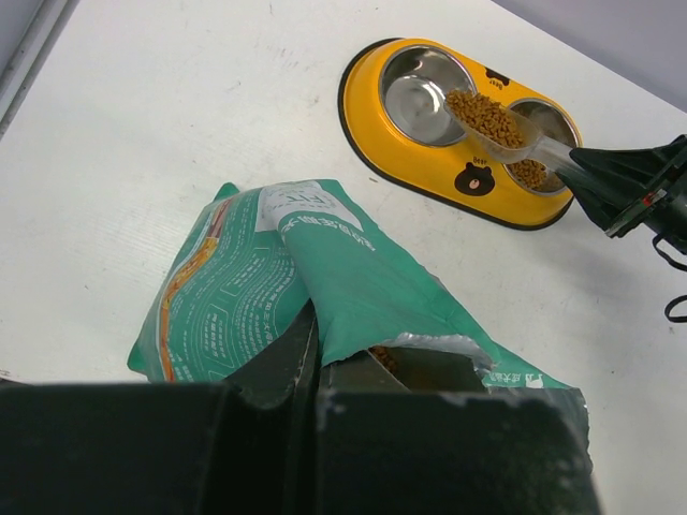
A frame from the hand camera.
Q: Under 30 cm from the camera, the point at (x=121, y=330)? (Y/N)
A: N.
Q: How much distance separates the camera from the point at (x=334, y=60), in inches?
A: 22 in.
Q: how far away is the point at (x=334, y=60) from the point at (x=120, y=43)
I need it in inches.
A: 10 in.
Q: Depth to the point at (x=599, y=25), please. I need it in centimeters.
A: 64 cm.
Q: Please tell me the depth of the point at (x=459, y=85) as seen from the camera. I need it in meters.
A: 0.56 m.
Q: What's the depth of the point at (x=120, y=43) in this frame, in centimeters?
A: 48 cm.
